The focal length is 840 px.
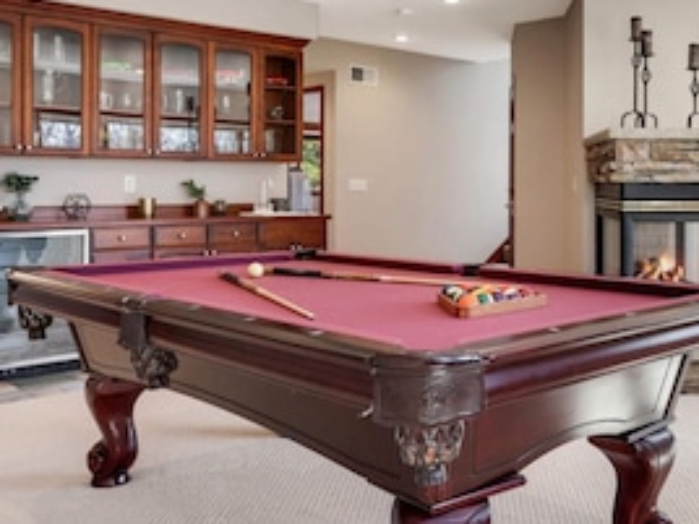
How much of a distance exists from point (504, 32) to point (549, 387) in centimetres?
588

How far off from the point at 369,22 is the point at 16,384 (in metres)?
3.73

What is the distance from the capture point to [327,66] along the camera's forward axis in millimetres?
7842

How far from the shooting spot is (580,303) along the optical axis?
227cm

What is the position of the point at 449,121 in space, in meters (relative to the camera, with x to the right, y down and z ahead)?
(1.03, -1.44, 8.52)

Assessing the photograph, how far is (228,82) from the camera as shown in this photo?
6.06 metres

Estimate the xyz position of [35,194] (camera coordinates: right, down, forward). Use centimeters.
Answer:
(-183, -43, 562)

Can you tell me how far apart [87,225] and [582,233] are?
308cm

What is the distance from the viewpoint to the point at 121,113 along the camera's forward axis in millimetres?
5693

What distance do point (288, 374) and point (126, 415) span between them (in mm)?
1650

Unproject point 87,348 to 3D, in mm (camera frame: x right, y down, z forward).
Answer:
(-876, 288, 3253)

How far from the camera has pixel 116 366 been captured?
10.1 ft

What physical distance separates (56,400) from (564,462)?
2.71 meters

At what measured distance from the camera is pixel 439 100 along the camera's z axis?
27.7ft

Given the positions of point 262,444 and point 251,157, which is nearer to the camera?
point 262,444

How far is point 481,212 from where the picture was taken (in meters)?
8.80

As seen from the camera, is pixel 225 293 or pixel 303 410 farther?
pixel 225 293

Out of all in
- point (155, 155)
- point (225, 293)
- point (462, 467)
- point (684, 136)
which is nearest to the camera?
point (462, 467)

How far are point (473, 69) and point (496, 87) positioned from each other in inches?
13.9

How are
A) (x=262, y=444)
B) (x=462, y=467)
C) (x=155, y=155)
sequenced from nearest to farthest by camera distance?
1. (x=462, y=467)
2. (x=262, y=444)
3. (x=155, y=155)

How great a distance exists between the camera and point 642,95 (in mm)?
5295

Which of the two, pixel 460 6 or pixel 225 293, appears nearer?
pixel 225 293

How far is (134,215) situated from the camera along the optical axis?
5.88 metres
